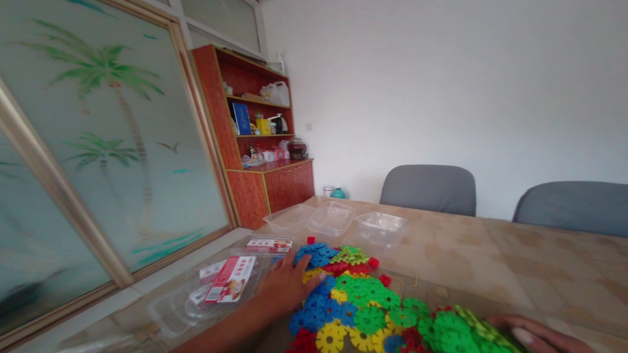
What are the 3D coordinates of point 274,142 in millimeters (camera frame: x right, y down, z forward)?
(-414, -468, 2032)

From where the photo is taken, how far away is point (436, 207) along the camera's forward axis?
2.748 feet

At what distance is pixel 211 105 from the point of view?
140.7cm

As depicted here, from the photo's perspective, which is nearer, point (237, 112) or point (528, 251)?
point (528, 251)

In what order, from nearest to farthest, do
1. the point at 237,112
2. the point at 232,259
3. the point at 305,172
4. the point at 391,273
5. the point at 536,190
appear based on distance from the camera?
the point at 391,273 → the point at 232,259 → the point at 536,190 → the point at 237,112 → the point at 305,172

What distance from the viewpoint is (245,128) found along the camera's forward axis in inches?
61.24

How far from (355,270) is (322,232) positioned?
151 millimetres

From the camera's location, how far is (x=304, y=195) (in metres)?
1.990

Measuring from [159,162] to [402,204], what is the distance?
1.491 m

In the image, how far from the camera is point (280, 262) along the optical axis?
36.9cm

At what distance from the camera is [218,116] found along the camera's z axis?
55.38 inches

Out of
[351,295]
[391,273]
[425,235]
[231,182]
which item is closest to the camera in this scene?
[351,295]

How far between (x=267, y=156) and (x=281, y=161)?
0.200 meters

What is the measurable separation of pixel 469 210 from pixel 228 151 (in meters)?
1.599

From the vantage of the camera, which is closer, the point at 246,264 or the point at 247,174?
the point at 246,264

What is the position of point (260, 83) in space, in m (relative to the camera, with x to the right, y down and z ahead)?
(-0.475, -1.111, 1.766)

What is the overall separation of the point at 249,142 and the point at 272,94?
628 mm

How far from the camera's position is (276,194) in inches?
62.79

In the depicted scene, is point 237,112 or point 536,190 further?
point 237,112

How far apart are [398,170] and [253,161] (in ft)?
4.095

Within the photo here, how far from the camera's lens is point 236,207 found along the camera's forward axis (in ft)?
5.658

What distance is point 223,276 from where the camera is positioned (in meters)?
0.369

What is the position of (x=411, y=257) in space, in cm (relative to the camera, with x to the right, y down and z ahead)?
(23.5, 26.0, 42.1)
